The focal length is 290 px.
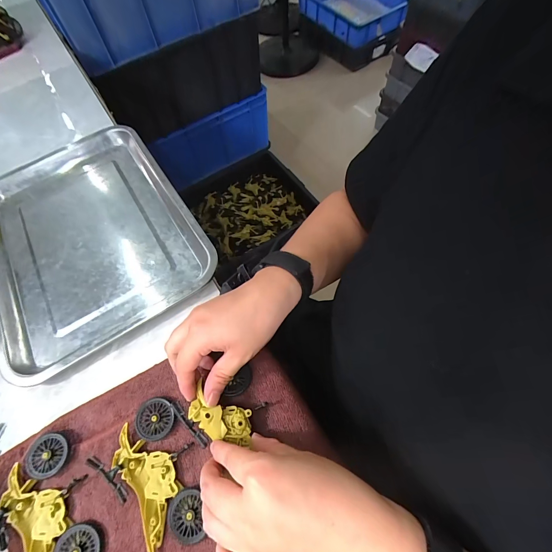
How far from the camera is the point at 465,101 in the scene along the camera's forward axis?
0.20m

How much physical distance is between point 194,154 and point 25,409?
94.9 centimetres

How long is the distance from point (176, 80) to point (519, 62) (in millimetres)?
1067

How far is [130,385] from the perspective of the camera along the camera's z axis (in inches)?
11.72

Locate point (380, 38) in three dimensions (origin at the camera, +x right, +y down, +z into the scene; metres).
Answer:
(0.720, -1.657, 2.126)

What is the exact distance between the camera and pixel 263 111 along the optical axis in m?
1.16

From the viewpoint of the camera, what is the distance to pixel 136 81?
799mm

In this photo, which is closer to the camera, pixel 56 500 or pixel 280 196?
pixel 56 500

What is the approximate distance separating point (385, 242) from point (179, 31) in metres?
0.88

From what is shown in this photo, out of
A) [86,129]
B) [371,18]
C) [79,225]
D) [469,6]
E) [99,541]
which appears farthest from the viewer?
[371,18]

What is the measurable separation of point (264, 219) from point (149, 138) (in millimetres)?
486

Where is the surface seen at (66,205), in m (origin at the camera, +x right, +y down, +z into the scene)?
(-0.317, -0.106, 0.423)

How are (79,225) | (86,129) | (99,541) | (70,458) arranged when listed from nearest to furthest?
1. (99,541)
2. (70,458)
3. (79,225)
4. (86,129)

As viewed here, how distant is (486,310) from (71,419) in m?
0.37

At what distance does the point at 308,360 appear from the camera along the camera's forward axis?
0.42 m

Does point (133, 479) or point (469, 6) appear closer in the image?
point (133, 479)

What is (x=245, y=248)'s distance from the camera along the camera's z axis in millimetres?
1081

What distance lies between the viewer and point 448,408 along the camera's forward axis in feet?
0.63

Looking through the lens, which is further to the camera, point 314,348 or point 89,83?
point 89,83

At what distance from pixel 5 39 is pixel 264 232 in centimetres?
81.5

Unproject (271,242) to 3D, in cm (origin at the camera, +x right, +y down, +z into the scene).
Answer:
(-2.4, -12.2, 107.8)

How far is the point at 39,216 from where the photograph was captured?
416 millimetres

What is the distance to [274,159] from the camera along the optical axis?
48.58 inches
